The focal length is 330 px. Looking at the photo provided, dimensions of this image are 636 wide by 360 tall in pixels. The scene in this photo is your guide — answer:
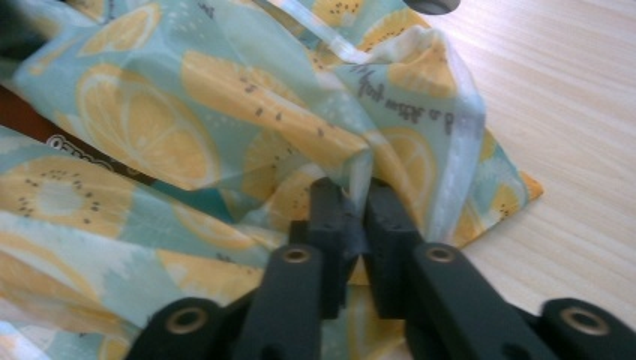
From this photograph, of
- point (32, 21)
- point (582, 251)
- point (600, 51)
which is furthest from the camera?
point (600, 51)

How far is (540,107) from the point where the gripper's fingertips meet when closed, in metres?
0.183

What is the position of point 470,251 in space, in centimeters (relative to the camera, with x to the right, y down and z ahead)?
(8.2, 3.9, 17.5)

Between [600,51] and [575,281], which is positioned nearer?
[575,281]

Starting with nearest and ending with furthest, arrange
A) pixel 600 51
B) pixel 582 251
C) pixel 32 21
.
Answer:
pixel 32 21 → pixel 582 251 → pixel 600 51

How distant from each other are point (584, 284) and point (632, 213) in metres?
0.055

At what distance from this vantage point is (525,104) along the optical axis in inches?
8.56

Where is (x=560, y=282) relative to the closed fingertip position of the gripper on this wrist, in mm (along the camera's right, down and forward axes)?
(117, 47, 55)

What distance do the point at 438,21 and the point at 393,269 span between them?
9.46 inches

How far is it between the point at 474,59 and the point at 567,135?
3.16 inches

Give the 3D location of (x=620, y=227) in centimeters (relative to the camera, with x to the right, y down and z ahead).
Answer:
(16.8, 2.6, 18.0)

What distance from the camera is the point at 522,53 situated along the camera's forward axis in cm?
23.7

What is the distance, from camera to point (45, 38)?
0.136m

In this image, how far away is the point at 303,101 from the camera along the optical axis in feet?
0.352

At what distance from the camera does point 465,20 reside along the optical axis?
252 mm

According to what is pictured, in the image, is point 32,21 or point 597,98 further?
point 597,98

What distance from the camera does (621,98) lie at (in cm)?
21.8

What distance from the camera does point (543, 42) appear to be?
24.2 centimetres

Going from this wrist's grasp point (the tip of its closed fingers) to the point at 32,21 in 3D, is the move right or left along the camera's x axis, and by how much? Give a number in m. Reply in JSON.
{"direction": "left", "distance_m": 0.124}

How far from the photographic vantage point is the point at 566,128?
209mm

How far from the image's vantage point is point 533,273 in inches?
6.67

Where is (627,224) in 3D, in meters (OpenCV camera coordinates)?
(0.173, 0.025, 0.180)

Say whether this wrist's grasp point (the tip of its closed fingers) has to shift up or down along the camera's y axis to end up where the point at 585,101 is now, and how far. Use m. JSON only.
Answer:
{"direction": "up", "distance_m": 0.059}

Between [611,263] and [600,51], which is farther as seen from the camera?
[600,51]

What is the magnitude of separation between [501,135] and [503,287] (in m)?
0.095

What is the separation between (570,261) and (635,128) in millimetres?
109

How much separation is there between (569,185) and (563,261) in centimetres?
4.8
